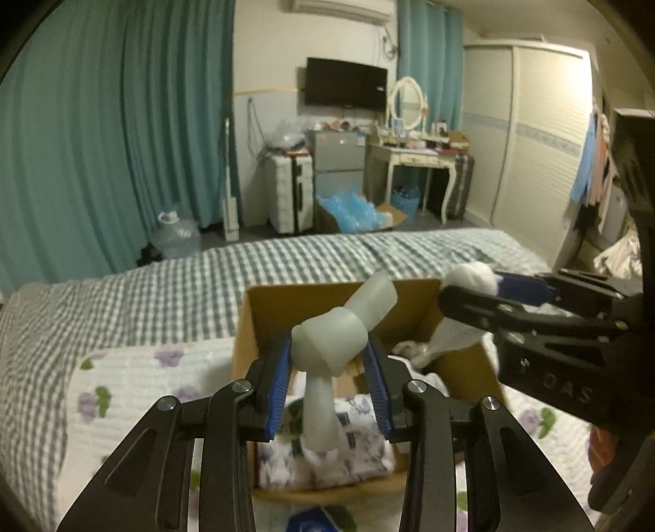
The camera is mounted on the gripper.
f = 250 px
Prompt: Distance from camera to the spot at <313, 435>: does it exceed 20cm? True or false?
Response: false

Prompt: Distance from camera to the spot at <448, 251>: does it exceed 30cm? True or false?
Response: true

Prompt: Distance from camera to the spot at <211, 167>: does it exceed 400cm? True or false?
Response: false

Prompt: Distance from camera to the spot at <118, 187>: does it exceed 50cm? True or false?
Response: true

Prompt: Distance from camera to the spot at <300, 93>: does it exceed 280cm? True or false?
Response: false

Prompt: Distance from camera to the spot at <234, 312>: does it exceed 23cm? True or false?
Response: true

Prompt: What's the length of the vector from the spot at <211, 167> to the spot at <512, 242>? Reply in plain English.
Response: The distance separating the spot at <211, 167> and the spot at <512, 242> is roughly 204.8cm.

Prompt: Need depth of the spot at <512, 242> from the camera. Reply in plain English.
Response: The distance between the lens and the spot at <512, 242> is 50.4cm.

